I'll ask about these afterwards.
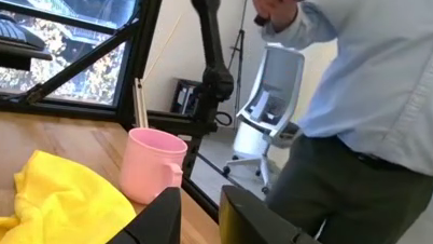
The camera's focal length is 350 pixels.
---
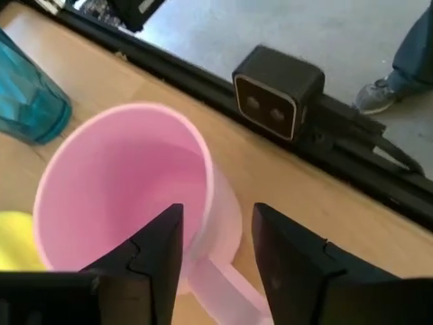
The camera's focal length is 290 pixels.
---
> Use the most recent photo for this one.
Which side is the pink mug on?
left
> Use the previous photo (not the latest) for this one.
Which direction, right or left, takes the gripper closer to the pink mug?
left
